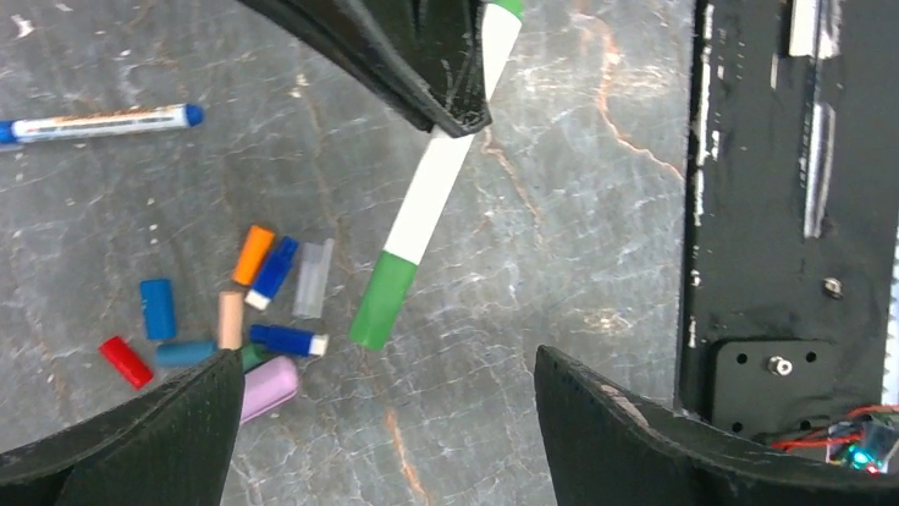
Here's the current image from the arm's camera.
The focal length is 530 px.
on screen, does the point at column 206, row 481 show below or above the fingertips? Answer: below
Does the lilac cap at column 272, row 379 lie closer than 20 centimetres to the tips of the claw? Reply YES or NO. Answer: YES
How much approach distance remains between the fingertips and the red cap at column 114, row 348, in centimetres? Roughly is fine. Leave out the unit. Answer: 8
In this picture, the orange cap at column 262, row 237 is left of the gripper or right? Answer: left
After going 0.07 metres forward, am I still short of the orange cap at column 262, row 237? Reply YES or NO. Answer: YES
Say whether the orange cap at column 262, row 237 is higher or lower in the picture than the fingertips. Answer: higher
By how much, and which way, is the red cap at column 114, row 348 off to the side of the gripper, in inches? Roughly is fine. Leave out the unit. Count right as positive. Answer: -6
